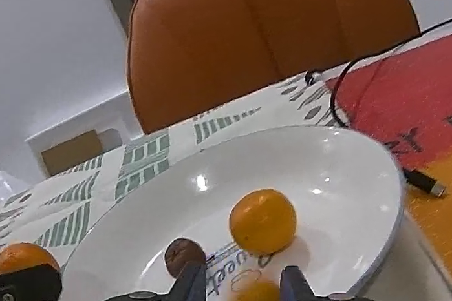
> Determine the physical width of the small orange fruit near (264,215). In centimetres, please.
Somewhere near 3.7 centimetres.
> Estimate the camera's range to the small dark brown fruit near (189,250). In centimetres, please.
It's about 27.4 centimetres away.
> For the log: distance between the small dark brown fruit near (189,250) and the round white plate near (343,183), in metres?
Best guess: 0.098 metres.
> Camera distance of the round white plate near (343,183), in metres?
It's 0.278 metres away.
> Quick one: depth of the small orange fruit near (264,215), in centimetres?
Depth: 26.1 centimetres.
